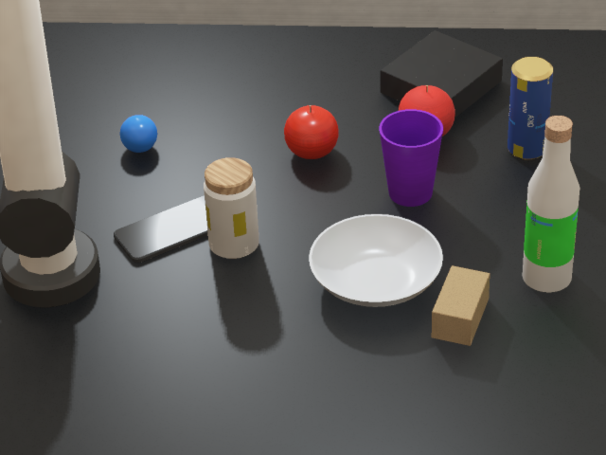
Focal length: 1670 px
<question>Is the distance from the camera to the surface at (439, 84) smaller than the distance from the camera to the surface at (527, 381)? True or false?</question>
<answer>False.</answer>
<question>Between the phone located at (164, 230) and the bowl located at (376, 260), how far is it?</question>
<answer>0.27 m.</answer>
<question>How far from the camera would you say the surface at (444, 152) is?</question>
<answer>2.24 m.</answer>
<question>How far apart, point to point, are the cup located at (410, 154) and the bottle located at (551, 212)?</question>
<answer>0.22 m.</answer>
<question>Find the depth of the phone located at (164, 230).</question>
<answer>2.12 m.</answer>
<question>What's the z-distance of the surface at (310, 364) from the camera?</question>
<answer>1.94 m.</answer>
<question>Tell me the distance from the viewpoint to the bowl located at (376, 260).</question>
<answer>2.07 m.</answer>
